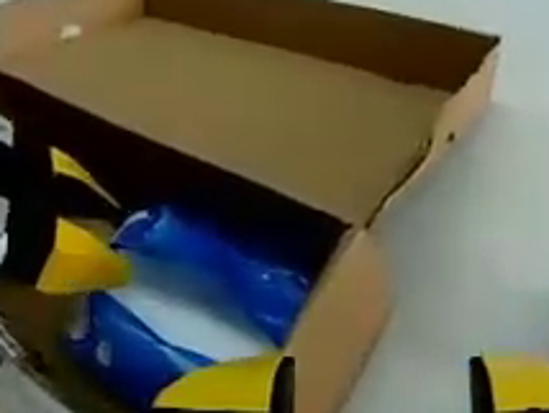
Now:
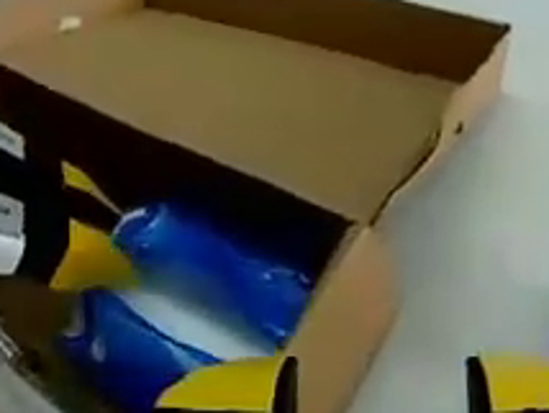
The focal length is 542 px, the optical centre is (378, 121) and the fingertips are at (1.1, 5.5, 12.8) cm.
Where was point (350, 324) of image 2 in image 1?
[345, 324]
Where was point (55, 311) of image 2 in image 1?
[58, 313]
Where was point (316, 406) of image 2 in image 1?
[313, 404]
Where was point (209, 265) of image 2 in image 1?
[211, 266]
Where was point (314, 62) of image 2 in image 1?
[308, 72]
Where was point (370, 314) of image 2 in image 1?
[365, 314]
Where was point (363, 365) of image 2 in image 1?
[357, 365]
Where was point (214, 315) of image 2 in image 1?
[217, 313]
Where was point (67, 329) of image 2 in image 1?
[72, 331]
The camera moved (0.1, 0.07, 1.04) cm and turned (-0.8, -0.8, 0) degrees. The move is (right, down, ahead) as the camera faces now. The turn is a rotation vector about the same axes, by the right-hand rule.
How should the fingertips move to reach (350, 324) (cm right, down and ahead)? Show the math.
In image 1: (345, 324)
Lens distortion: too large to triangulate
Depth ≈ 18.1 cm
Right of the camera ≈ -1.0 cm
Down from the camera ≈ 7.2 cm
From the fingertips = (right, down, depth) − fingertips = (-1.0, 7.2, 18.1) − (1.1, 5.5, 12.8) = (-2.1, 1.7, 5.3) cm
Between the fingers? no
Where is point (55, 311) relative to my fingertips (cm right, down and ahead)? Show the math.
In image 1: (58, 313)
Lens distortion: large, but it mostly cancels out here
With the camera's turn undone = (58, 313) rotated by (0.8, 0.8, 0) degrees = (70, 303)
Shift in x = 70 − 55 = 15 px
Pixels from centre = 70 − 378 = -308 px
Depth = (focal length × move right − pixels from centre × move ahead) ÷ shift = (542 × 0.1 − (-308) × 1.04) ÷ 15 = (54.2 − (-320.32)) ÷ 15 = 374.52 ÷ 15 = 25.0 cm
Right of the camera ≈ -18.1 cm
Down from the camera ≈ 10.6 cm
From the fingertips = (right, down, depth) − fingertips = (-18.1, 10.6, 25.0) − (1.1, 5.5, 12.8) = (-19.2, 5.1, 12.2) cm
Between the fingers? no
